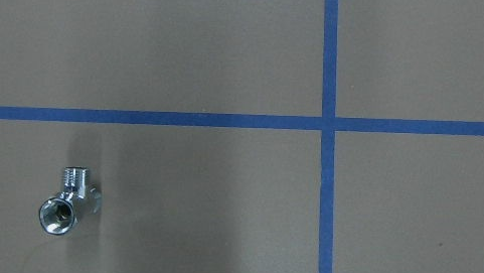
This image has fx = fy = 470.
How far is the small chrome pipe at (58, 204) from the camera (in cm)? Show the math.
True size ≈ 4.1 cm
Edge pixels: (39, 218), (89, 184)
Size in the image = √((89 − 39)² + (218 − 184)²) = 60 px
Depth = focal length × true size ÷ size in the image = 470 × 4.1 ÷ 60 = 32.1 cm
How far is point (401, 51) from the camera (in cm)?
35.0
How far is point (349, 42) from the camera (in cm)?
35.2
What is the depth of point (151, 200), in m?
0.355
